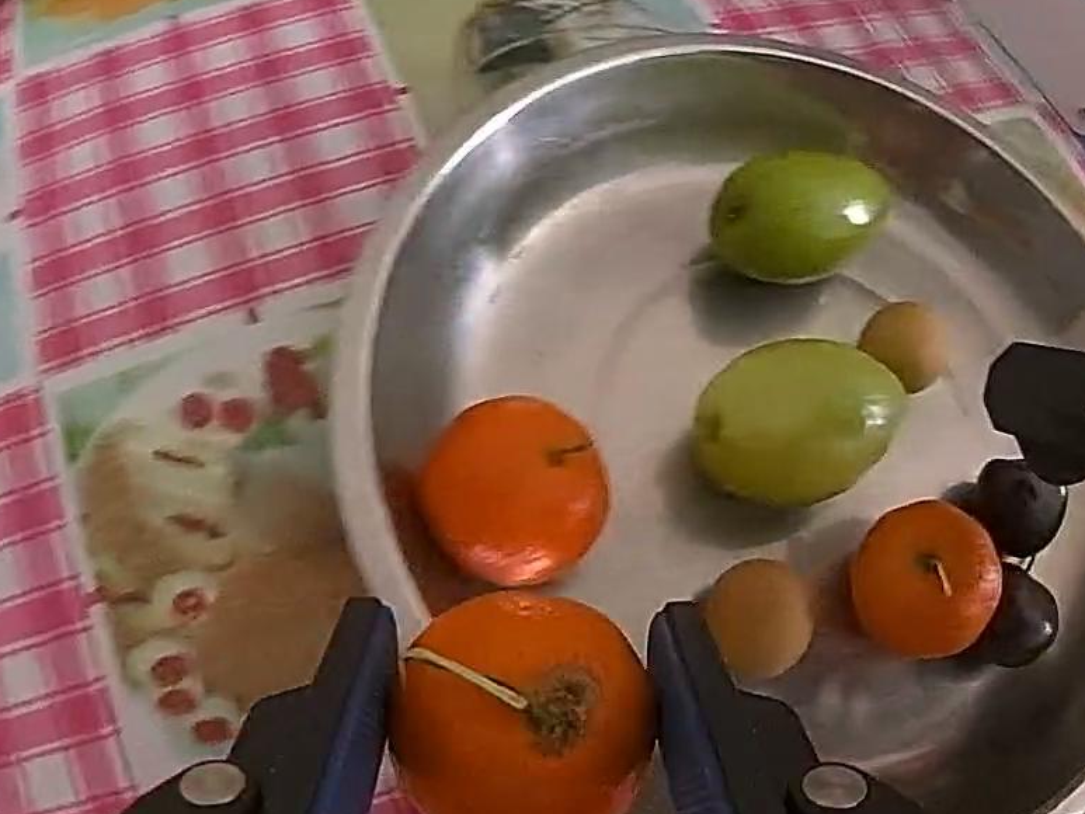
Teleop here, how wide is the tangerine at (x=515, y=473) so I can set the jaws (cm)? Roughly is fine. Don't use digits.
Four centimetres

Of the steel bowl and the tangerine at (x=515, y=473), which is a longer way from the camera?
The steel bowl

